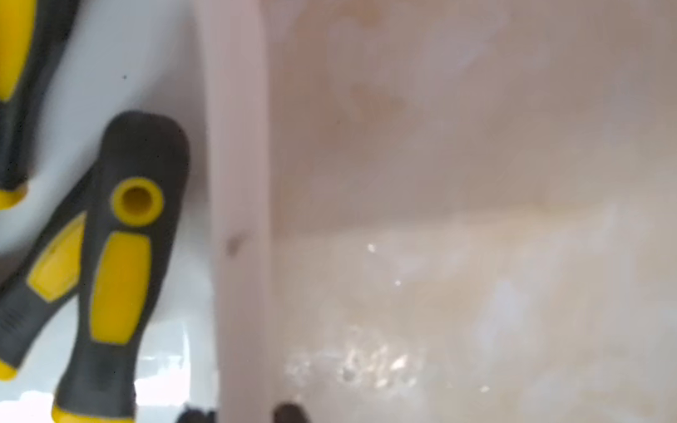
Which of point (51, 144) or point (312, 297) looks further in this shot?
point (312, 297)

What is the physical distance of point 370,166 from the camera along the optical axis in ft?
0.405

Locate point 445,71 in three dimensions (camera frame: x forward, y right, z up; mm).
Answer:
(119, 21, 27)

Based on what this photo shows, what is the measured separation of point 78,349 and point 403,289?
7.1 centimetres

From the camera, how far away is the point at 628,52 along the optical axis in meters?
0.125

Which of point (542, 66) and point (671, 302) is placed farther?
point (671, 302)

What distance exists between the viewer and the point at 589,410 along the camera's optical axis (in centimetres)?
15.1

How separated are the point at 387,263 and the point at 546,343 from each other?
0.041 metres

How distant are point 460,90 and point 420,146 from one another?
0.044 feet

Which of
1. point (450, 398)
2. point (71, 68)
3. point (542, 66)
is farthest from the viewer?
point (450, 398)

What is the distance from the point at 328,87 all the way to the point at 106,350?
0.065 metres

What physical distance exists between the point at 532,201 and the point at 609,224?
1.8 cm

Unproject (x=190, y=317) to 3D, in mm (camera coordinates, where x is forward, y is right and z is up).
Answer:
(124, -33, -22)

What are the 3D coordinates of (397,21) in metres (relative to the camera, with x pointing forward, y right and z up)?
(0.114, 0.011, 0.036)

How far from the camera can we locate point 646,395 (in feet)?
0.498

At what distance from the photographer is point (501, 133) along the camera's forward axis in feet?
0.413

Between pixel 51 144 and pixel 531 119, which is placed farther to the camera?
pixel 531 119

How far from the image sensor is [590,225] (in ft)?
0.445

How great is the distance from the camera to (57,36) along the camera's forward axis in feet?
0.305

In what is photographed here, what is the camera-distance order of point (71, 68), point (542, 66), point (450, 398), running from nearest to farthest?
1. point (71, 68)
2. point (542, 66)
3. point (450, 398)

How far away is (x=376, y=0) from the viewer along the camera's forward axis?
112mm

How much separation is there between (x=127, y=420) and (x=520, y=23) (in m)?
0.108

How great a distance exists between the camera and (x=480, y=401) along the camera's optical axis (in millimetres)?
146
